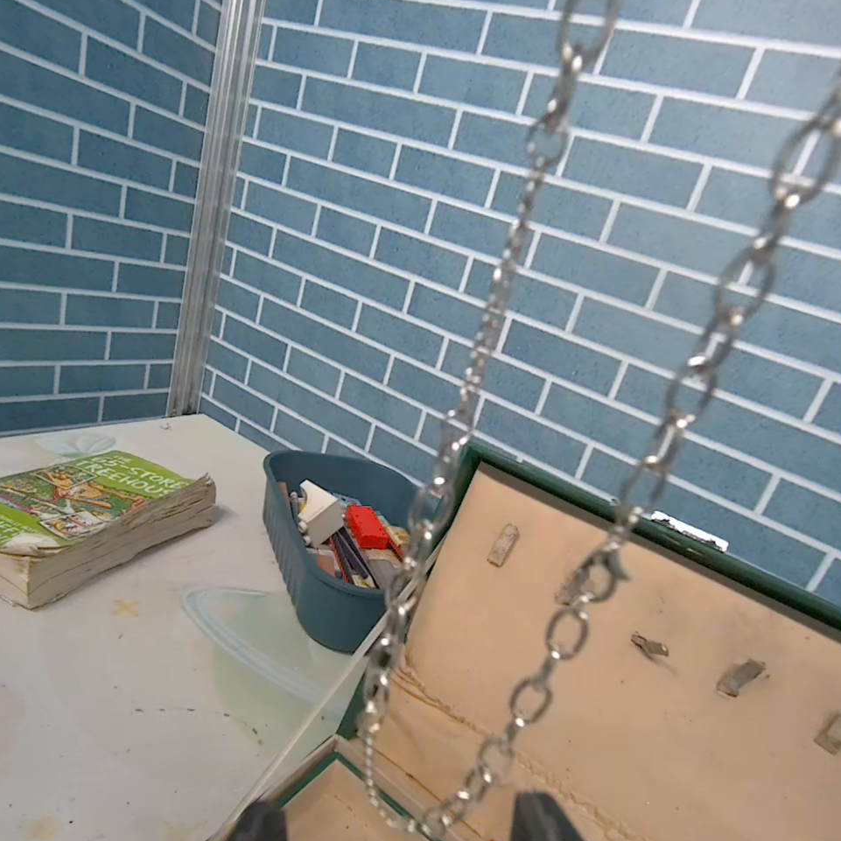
Which direction on screen, down or up, brings the box near (758, 837) to the book?
up
The box near (758, 837) doesn't move, so does the book have to travel farther from the camera or closer to the camera to get to it?
closer
I'm trying to figure out the layout here. Is the box near (758, 837) on the left or the right of the book in the photo?
right
